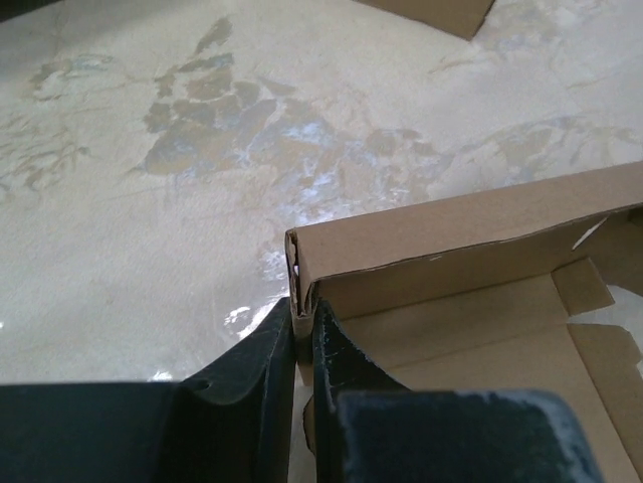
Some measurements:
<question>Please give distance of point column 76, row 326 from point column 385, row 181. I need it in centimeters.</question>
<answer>16.9</answer>
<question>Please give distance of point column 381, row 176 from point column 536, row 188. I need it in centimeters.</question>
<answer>11.2</answer>
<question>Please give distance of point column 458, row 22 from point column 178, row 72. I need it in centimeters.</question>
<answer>18.3</answer>
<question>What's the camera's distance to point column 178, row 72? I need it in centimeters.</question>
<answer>22.9</answer>
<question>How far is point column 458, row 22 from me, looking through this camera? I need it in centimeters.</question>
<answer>25.6</answer>
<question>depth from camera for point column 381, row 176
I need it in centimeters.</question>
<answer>22.1</answer>
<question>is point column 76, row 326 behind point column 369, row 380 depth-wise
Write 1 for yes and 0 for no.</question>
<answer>1</answer>
